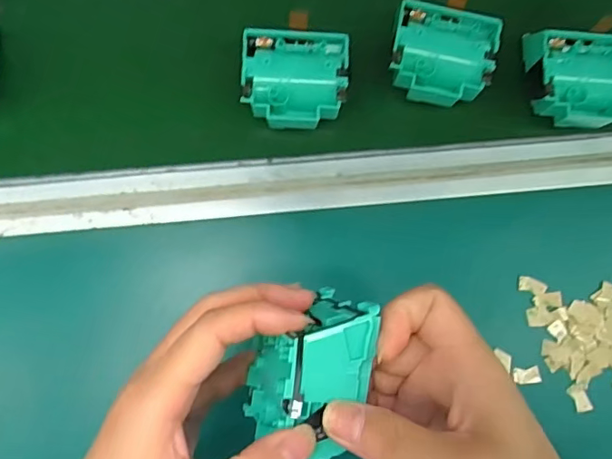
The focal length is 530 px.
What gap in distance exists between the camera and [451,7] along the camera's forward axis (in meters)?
0.373

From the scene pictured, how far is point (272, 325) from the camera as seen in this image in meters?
0.233

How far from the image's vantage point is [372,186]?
1.287ft

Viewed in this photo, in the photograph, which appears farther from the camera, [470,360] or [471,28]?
[471,28]

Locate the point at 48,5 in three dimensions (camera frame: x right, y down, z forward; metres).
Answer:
(-0.200, -0.173, 0.416)

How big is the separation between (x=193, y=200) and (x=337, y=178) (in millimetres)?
107

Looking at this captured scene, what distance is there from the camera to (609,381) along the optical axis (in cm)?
37.1

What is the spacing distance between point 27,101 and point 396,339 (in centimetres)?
34.5

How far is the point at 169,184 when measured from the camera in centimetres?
39.0

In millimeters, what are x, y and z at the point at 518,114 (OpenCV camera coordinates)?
(166, -90, 409)

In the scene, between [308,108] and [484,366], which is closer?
[484,366]

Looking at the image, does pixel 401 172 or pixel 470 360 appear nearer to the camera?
pixel 470 360

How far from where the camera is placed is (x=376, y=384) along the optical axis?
261mm

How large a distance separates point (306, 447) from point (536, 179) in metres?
0.276

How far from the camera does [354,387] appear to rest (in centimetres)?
23.1

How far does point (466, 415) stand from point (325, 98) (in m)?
0.231

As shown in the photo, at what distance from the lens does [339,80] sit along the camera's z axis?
368mm

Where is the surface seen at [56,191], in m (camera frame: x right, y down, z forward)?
(-0.180, -0.027, 0.388)

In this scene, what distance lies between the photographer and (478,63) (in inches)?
14.54

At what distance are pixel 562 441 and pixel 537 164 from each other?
0.200 m

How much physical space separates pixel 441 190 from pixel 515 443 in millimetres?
213
